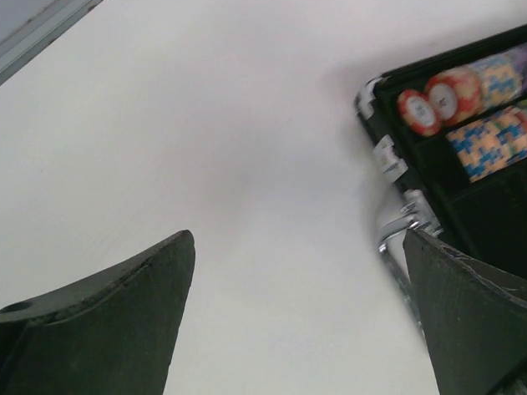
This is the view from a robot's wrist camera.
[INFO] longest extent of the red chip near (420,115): 3.8 centimeters
